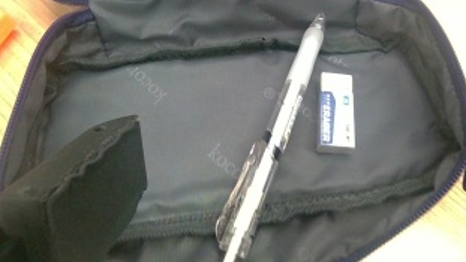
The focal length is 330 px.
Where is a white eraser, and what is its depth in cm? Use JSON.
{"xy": [336, 113], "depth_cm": 16.6}
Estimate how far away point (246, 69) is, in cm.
18.6
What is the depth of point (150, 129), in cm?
16.5
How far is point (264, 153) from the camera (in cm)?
15.1
